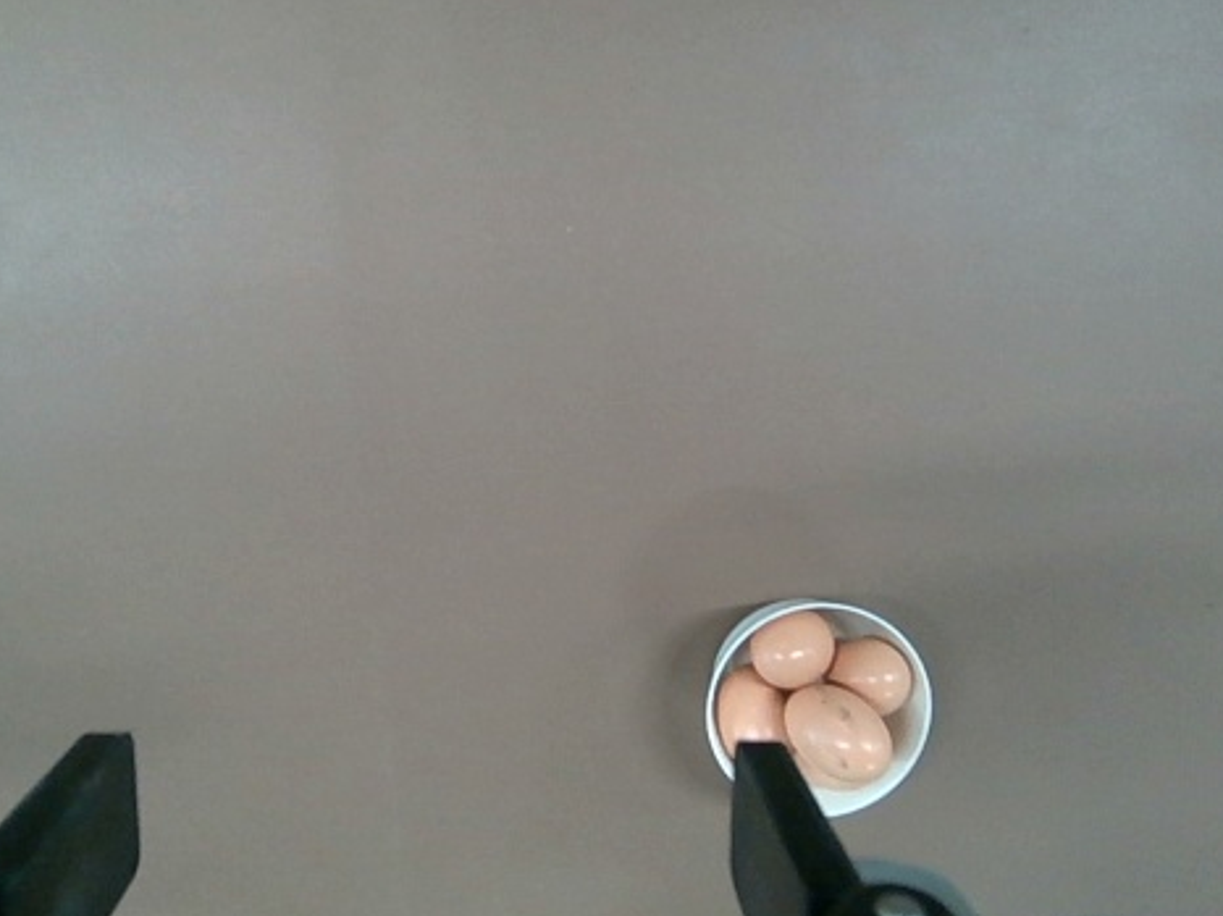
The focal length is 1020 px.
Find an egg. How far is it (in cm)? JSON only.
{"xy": [793, 649], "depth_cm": 53.1}
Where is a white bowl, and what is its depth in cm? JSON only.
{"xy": [851, 623], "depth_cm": 55.2}
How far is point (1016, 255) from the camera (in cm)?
55.5
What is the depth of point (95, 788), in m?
0.135
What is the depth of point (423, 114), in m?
0.553
